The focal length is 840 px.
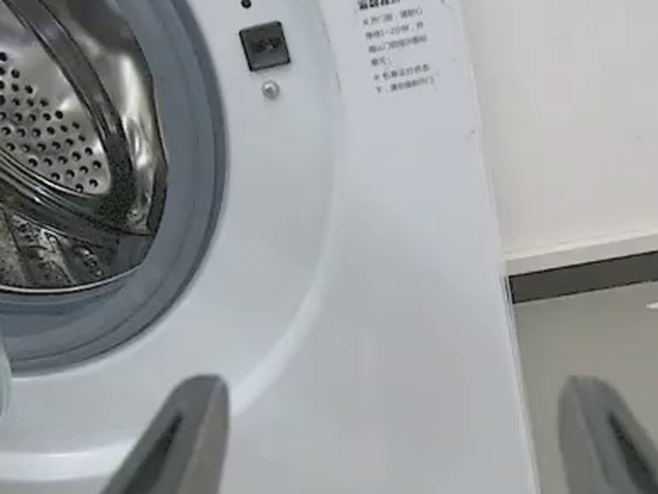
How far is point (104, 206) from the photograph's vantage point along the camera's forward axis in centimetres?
92.5

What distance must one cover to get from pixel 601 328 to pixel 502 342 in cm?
53.4

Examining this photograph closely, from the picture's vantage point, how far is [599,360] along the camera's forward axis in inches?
35.81

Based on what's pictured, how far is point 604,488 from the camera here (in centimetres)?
8.7

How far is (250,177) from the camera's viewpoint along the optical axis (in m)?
0.478

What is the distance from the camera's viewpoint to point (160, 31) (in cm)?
44.4

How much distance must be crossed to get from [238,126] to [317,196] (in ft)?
0.186

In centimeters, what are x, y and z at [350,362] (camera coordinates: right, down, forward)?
(1.2, 7.1, 50.4)

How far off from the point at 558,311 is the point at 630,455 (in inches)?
38.18

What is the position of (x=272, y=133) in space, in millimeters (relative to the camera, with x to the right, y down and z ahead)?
(-31, -60, 465)

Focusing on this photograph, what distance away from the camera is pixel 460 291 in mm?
473

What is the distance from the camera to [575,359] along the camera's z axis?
0.928 m

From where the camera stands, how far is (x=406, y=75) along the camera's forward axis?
422mm

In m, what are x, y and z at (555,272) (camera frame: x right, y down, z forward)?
(0.278, 0.032, 1.018)

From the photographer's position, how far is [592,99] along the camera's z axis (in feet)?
3.037
